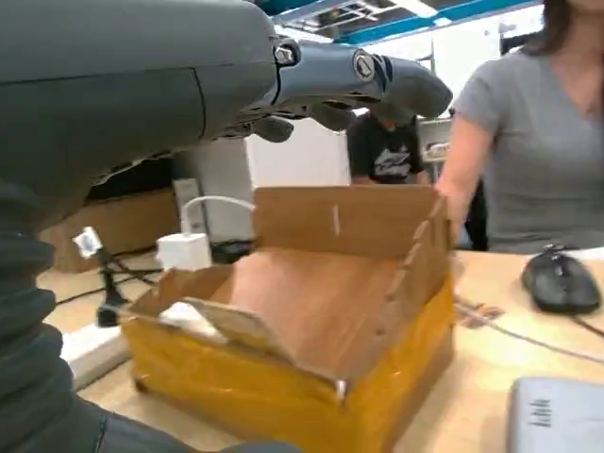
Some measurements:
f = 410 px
Is the surface at (568, 110) at less than 1500 millimetres from the camera?
Answer:
yes
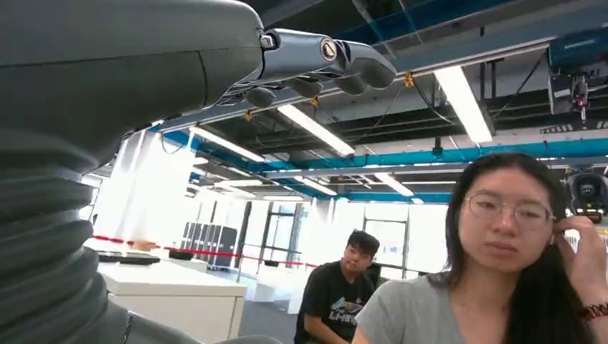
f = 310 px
Is the surface at (193, 330) at less than 200 millimetres from the camera?
Answer:
no
